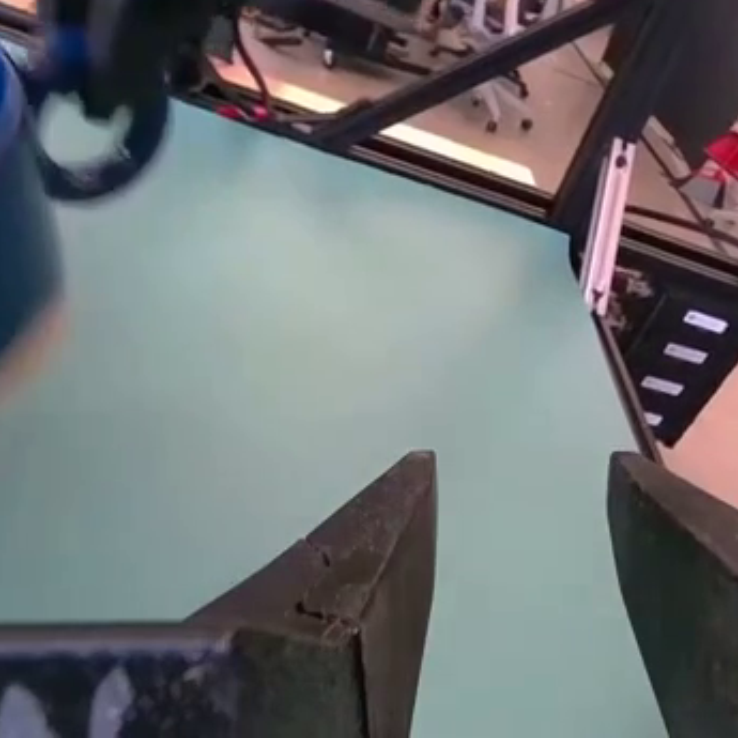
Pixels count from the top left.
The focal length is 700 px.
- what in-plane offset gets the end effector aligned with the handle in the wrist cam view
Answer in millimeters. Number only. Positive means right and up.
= (-138, 66)
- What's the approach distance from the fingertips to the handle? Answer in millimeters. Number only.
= 135
